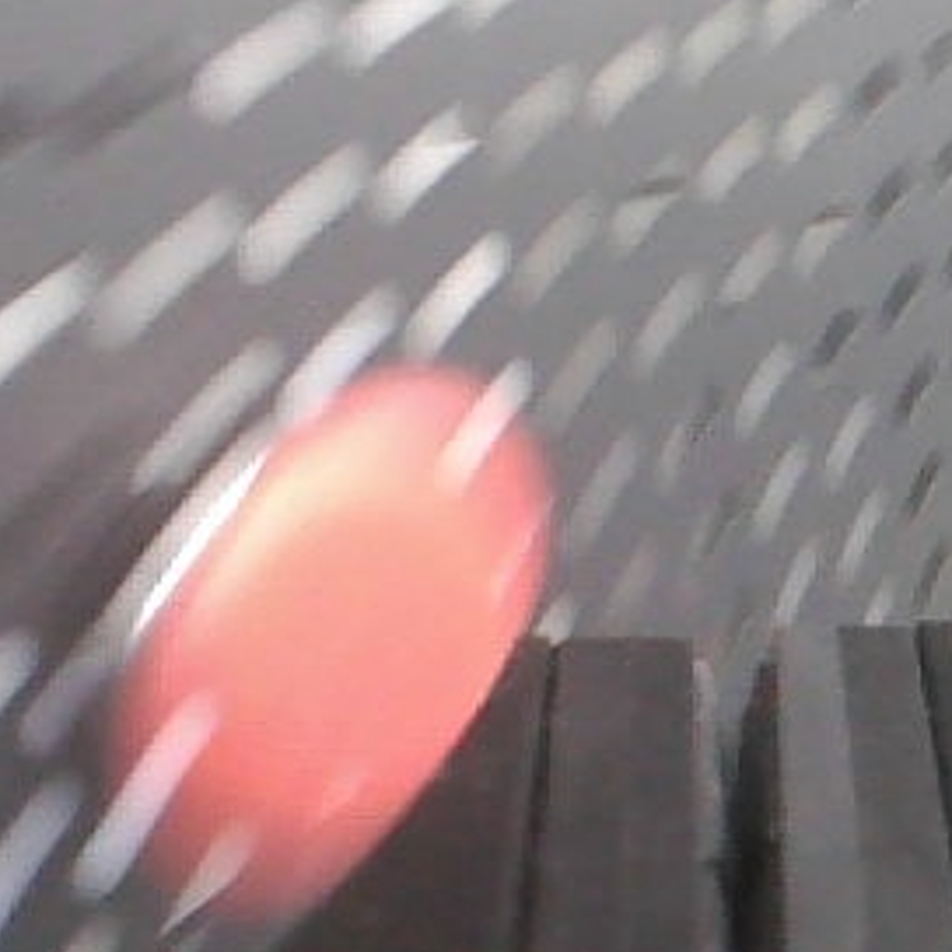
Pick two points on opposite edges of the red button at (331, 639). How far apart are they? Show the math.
True span ~ 6.1 cm
Opposite edges: (162, 880), (506, 390)
Span in pixels = sqrt((506 - 162)**2 + (880 - 390)**2) = 599 px
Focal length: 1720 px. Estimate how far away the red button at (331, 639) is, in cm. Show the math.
Distance = focal length * true span / span in pixels = 1720 * 6.1 / 599 = 17.5 cm
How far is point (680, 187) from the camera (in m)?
0.215
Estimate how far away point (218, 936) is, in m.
0.177
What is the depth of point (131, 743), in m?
0.152
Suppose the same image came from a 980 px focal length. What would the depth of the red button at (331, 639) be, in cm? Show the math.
Distance = focal length * true span / span in pixels = 980 * 6.1 / 599 = 10.0 cm
